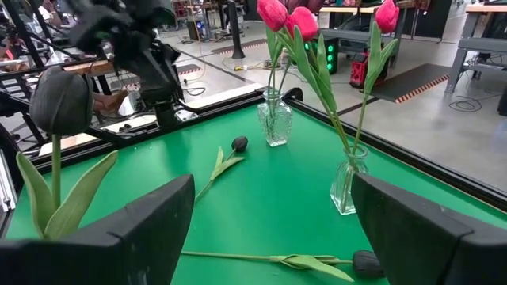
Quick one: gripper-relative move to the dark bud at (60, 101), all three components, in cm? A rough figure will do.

left: 13 centimetres, up: 2 centimetres, forward: 7 centimetres

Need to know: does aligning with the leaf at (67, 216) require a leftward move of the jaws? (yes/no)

yes

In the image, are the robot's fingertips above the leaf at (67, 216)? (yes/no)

yes

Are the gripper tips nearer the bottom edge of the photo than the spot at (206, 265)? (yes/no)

no

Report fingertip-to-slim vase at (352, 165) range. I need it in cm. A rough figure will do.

34 centimetres

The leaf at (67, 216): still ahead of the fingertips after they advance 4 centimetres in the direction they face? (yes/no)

yes

